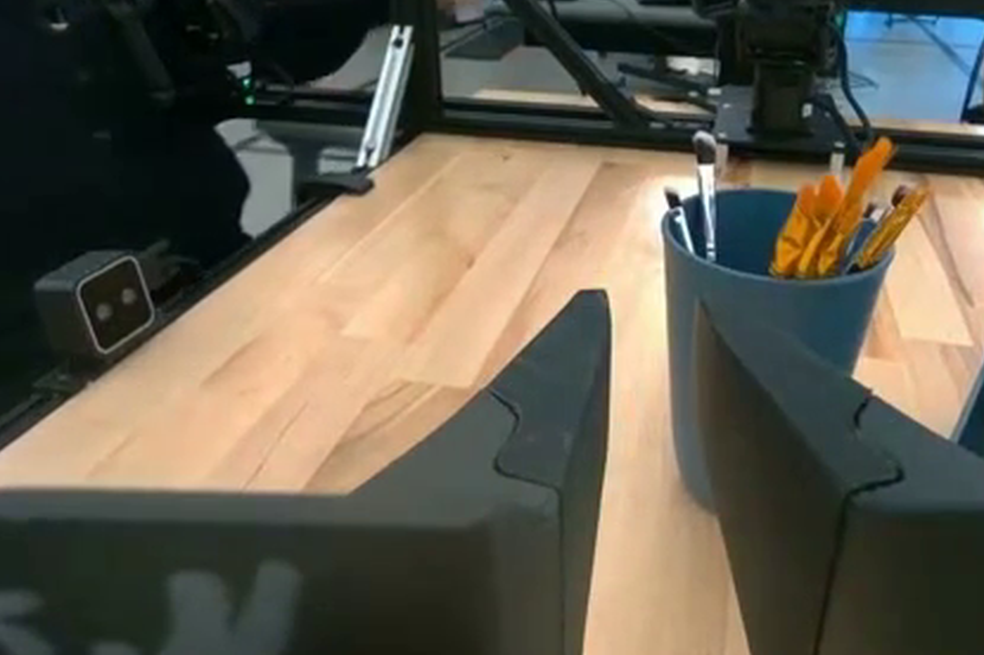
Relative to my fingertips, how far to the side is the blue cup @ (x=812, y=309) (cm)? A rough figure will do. About 6 centimetres right.
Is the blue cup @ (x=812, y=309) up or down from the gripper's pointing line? Move down.
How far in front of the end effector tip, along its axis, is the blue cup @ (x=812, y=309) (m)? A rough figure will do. About 0.13 metres.
